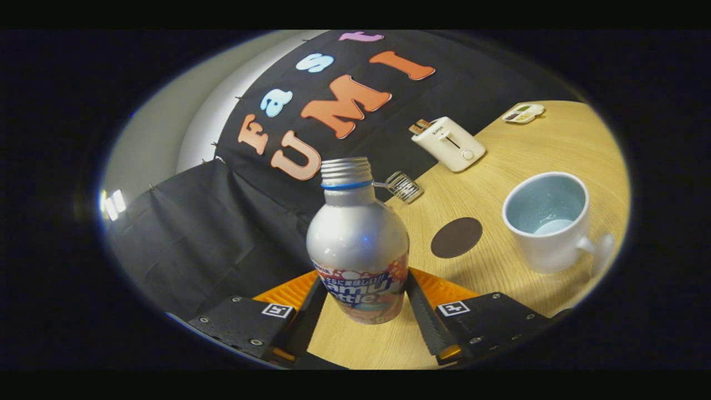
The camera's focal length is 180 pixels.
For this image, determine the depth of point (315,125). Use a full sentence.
The camera sees point (315,125) at a depth of 83.9cm.
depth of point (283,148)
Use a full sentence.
Point (283,148) appears at a camera distance of 97.2cm.
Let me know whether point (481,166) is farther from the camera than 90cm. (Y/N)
N
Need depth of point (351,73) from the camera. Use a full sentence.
Point (351,73) sits 61.1cm from the camera.
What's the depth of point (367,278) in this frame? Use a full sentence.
Looking through the camera, point (367,278) is about 10.0cm away.
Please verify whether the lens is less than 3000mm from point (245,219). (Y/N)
Y
